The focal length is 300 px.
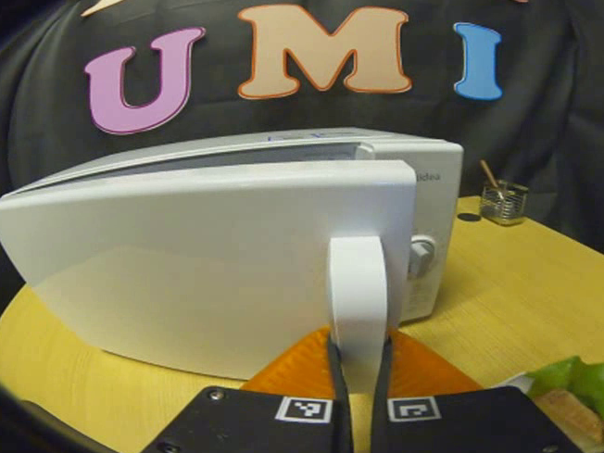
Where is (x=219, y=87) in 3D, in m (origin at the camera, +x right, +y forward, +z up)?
(-0.173, 0.499, 0.299)

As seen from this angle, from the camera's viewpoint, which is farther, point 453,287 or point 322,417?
point 453,287

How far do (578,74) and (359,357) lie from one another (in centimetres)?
103.4

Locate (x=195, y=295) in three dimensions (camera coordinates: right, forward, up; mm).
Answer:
(-69, 173, -48)

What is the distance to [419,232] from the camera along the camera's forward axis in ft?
0.726

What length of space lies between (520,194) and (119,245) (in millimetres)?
656

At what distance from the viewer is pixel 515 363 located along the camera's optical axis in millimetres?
203

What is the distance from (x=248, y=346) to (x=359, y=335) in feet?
0.340

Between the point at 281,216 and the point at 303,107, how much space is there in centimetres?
47.4

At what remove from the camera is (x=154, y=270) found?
16.6 cm

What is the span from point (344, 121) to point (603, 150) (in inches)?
30.07

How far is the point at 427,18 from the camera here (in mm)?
444

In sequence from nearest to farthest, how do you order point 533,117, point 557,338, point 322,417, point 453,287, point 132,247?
point 322,417 → point 132,247 → point 557,338 → point 453,287 → point 533,117

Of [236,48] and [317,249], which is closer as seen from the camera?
[317,249]

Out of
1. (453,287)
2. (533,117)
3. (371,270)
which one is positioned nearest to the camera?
(371,270)

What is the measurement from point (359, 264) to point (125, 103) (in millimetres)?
620

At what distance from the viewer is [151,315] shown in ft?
0.623

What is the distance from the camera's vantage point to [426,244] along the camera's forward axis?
0.739ft

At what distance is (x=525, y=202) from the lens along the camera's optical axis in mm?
489

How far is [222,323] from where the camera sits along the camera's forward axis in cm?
18.4

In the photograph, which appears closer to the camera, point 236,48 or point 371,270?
point 371,270

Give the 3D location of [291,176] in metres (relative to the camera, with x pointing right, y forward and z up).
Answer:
(-0.005, 0.133, 0.026)

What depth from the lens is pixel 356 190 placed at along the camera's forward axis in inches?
5.10
